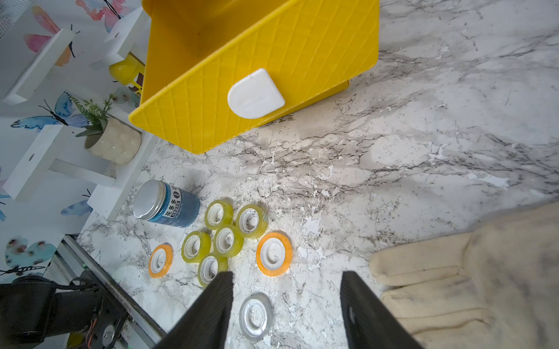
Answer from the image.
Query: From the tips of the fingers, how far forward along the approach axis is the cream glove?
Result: 52 mm.
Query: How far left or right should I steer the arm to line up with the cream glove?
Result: Right: 179 mm.
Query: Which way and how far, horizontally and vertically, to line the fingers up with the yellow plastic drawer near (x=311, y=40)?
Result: Right: 18 mm, then up: 102 mm.
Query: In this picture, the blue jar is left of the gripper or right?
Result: Left.
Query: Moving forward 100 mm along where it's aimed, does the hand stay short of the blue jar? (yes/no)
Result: Yes.
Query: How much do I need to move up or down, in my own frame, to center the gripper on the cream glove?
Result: Down: 85 mm.
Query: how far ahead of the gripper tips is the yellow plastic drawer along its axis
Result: 82 mm.
